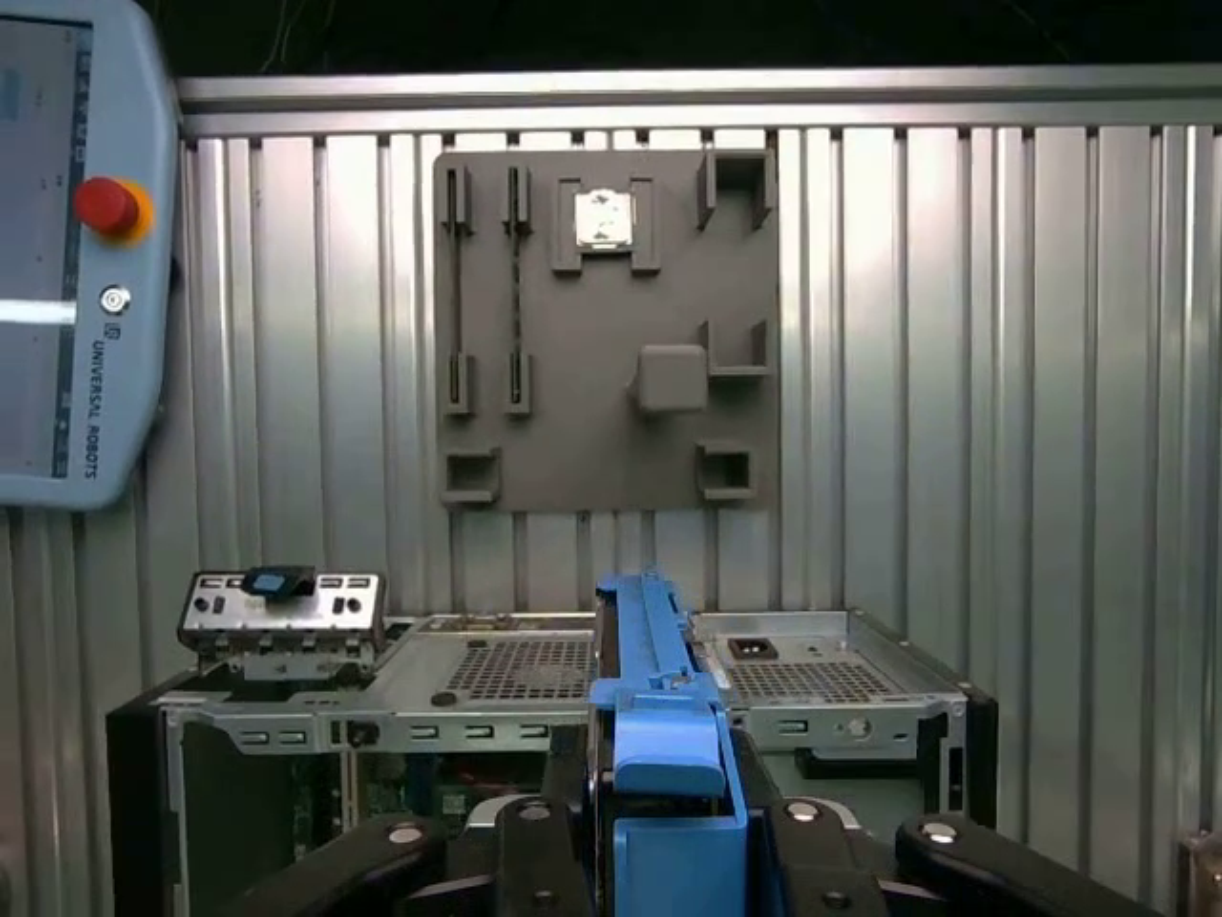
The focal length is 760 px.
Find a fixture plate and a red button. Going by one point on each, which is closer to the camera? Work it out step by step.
Fixture plate: at (608, 335), depth ≈ 45.9 cm
Red button: at (107, 205), depth ≈ 40.9 cm
Depths: 40.9 < 45.9
Closer to the camera: red button
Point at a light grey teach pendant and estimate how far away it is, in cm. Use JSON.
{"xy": [77, 381], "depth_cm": 43.1}
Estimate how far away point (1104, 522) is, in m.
0.474
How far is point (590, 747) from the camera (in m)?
0.134
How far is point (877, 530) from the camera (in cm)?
47.4
